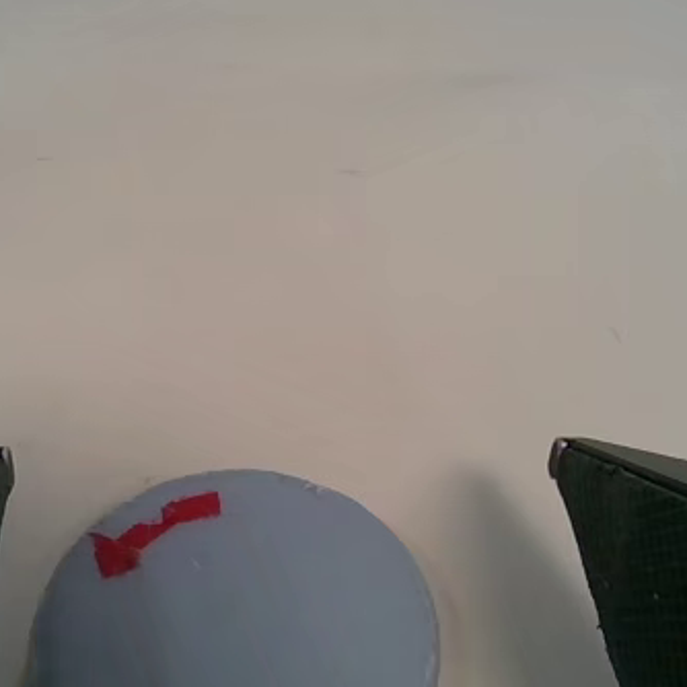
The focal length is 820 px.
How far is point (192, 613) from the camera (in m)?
0.085
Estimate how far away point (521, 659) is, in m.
0.095
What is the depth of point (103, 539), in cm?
9.3
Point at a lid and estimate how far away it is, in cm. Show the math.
Position in the image: (235, 661)
Endpoints: (31, 667), (439, 667)
Apparent size = 439 - 31 = 408 px
True size ≈ 4.3 cm
Distance from the camera = focal length * true size / apparent size = 820 * 4.3 / 408 = 8.6 cm
